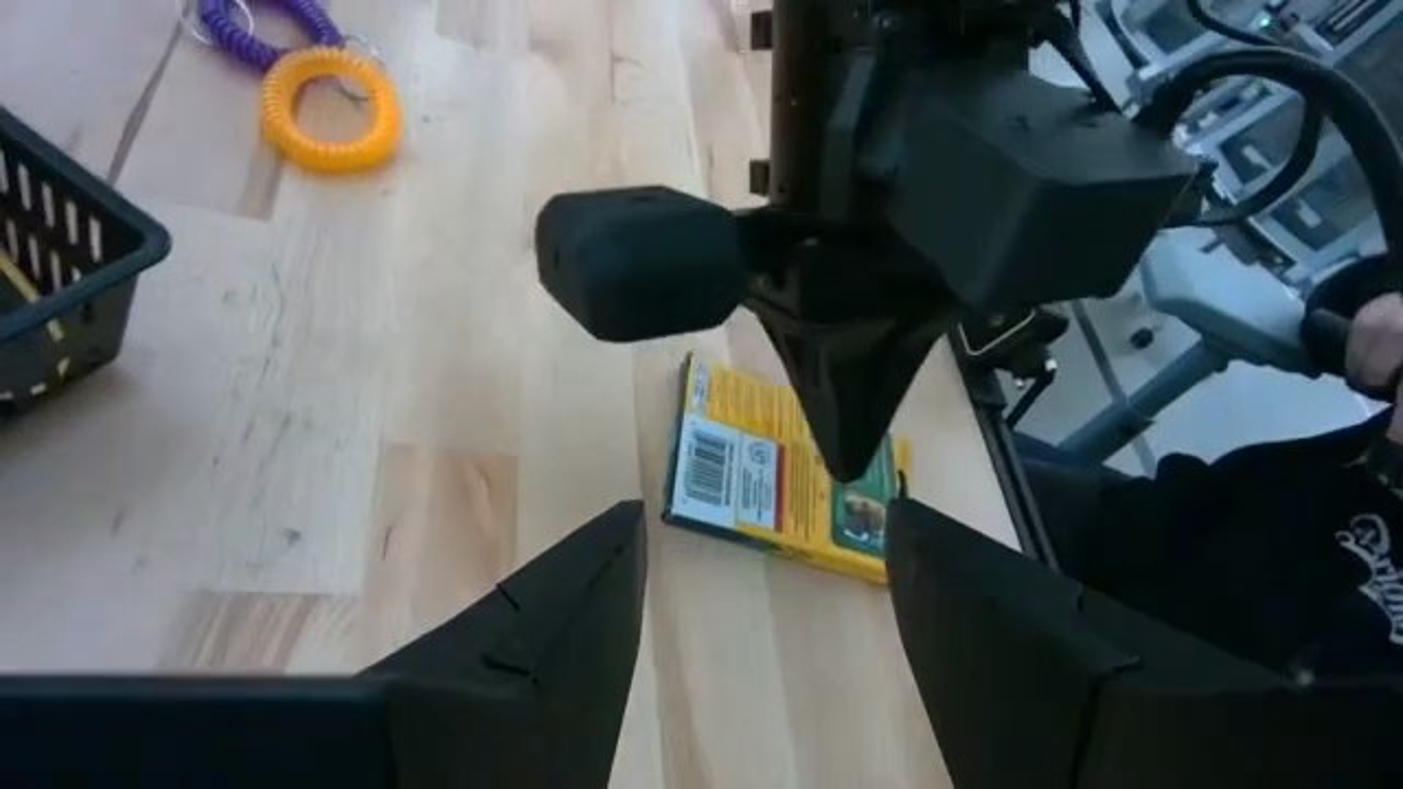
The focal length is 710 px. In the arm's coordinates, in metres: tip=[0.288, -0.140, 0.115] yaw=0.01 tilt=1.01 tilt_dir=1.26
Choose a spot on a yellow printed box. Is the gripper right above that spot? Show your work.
Yellow printed box: pixel (753, 494)
Where the gripper would land: (545, 689)
Gap right in the picture ≈ 0.067 m
Gap up in the picture ≈ 0.073 m
Picture right, in the arm's axes = (cos(yaw), sin(yaw)) = (cos(0.01), sin(0.01)) = (1.000, 0.010)
Picture up, in the arm's axes = (-sin(yaw), cos(yaw)) = (-0.010, 1.000)
Move = gap right × picture right + gap up × picture up = 0.067 × (1.000, 0.010) + 0.073 × (-0.010, 1.000) = (0.066, 0.074) m
New position = tip + move = (0.288, -0.140) + (0.066, 0.074) = (0.354, -0.066) m
Distance to move = √(0.066² + 0.074²) = 0.099 m
Lined up (within 0.02 m)? 0.099 ≥ 0.02, so no
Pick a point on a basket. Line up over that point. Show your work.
Basket: pixel (80, 239)
Where the gripper would land: (545, 689)
Gap right in the picture ≈ -0.142 m
Gap up in the picture ≈ 0.088 m
Picture right, in the arm's axes = (cos(yaw), sin(yaw)) = (cos(0.01), sin(0.01)) = (1.000, 0.010)
Picture up, in the arm's axes = (-sin(yaw), cos(yaw)) = (-0.010, 1.000)
Move = gap right × picture right + gap up × picture up = -0.142 × (1.000, 0.010) + 0.088 × (-0.010, 1.000) = (-0.143, 0.087) m
New position = tip + move = (0.288, -0.140) + (-0.143, 0.087) = (0.145, -0.053) m
Distance to move = √((-0.143)² + 0.087²) = 0.167 m
Lined up before the move (within 0.02 m)? 0.167 ≥ 0.02, so no
